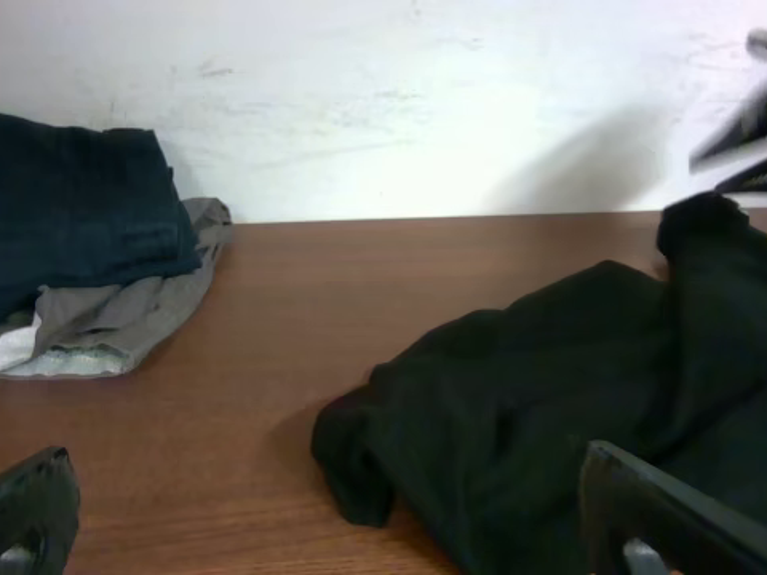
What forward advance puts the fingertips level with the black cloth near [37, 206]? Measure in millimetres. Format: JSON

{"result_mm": 363}

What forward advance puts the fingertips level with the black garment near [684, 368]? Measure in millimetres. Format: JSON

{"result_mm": 216}

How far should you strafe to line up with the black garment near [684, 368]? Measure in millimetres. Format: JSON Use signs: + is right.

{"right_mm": 236}

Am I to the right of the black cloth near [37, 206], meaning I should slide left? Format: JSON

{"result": true}

